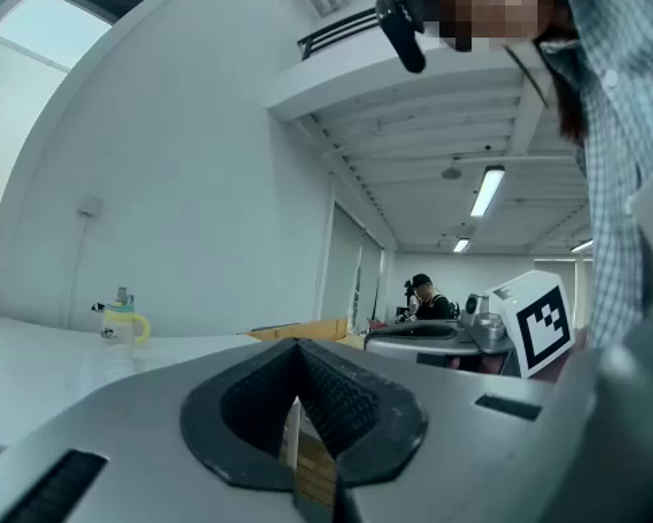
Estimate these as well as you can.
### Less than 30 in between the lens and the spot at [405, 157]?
No

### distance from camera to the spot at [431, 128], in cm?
164.8

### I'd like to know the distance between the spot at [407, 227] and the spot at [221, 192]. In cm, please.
401.0

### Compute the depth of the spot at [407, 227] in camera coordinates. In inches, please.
167.9

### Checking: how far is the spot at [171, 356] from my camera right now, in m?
0.568

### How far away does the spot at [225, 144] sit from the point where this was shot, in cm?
101.9

